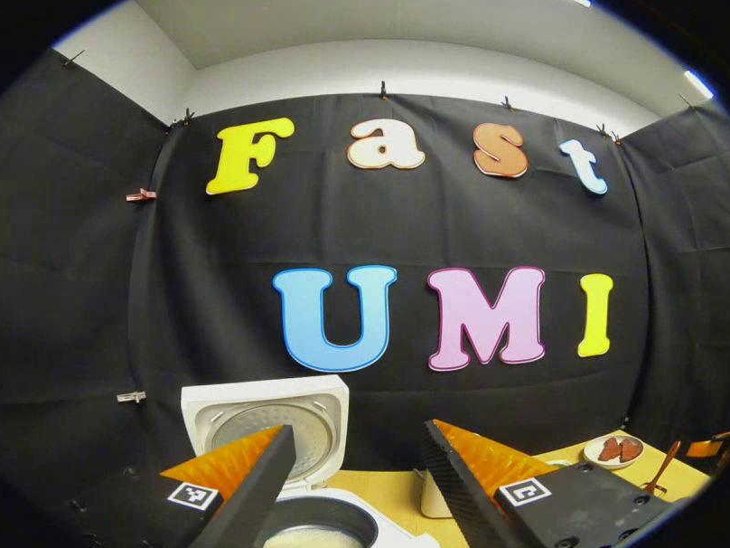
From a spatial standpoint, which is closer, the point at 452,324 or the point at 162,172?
the point at 452,324

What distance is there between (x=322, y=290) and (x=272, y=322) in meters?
0.170

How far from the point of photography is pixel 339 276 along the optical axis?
2.494 feet

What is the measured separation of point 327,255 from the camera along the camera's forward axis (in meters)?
0.770

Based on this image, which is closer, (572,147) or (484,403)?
(484,403)

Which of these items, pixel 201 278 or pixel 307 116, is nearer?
pixel 201 278

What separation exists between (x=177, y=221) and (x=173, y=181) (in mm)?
193

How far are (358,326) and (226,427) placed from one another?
0.474 m

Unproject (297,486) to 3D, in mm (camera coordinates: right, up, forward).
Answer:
(-109, -404, 353)

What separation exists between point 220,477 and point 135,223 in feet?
3.336

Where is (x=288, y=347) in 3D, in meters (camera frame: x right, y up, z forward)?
(-0.202, -0.221, 0.724)

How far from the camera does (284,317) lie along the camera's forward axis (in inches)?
29.09

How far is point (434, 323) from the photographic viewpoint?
2.409 ft

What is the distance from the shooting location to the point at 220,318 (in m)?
0.737

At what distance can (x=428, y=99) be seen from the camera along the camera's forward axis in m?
0.864

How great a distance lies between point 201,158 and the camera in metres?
0.827

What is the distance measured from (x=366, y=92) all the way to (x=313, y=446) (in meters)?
1.199

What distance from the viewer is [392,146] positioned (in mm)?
833

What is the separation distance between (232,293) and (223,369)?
0.824 feet

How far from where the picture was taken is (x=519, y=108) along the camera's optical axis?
0.851 metres

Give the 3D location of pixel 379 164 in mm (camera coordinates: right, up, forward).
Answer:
(45, 380, 822)
